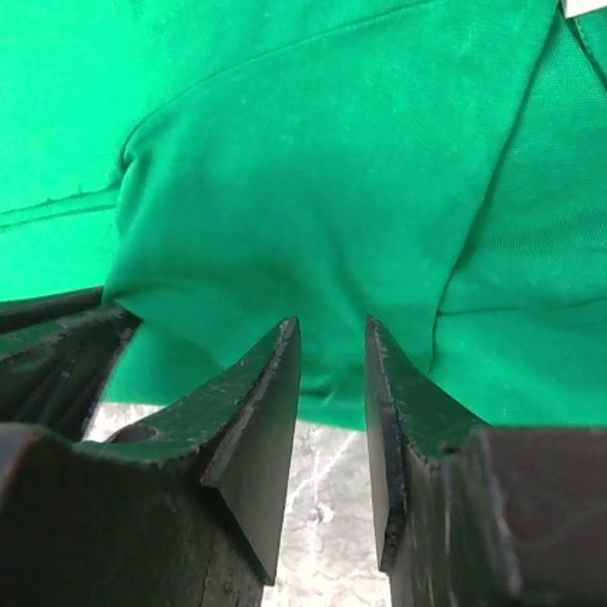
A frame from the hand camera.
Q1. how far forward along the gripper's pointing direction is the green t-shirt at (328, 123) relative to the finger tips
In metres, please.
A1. 0.079 m

